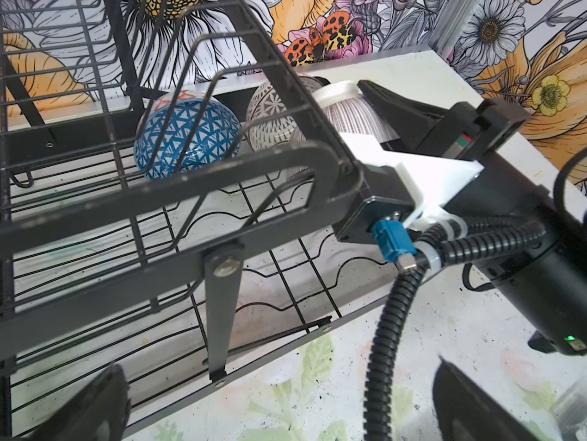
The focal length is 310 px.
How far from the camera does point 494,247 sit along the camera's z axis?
0.153m

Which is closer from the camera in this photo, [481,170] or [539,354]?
[481,170]

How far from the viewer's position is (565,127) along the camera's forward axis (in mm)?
563

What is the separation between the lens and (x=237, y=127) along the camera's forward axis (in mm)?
335

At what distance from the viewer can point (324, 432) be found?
11.37 inches

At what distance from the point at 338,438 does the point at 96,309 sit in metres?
0.277

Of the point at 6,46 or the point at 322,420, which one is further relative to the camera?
the point at 6,46

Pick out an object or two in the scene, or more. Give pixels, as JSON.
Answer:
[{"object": "blue-triangle bowl", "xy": [188, 137]}]

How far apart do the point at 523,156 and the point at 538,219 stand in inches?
17.53

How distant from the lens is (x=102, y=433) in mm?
82

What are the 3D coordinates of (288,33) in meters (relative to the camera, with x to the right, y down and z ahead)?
(-0.010, -0.297, 0.515)

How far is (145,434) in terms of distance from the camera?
26.3 centimetres

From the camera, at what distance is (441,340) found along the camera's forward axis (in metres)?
0.351

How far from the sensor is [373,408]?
0.409ft

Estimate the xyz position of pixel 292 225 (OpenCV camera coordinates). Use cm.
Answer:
(-0.1, 0.1, 9.9)

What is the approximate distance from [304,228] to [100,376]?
2.76 inches

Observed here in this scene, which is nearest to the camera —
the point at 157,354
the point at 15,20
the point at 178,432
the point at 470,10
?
the point at 178,432

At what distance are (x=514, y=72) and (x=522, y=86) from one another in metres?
0.031
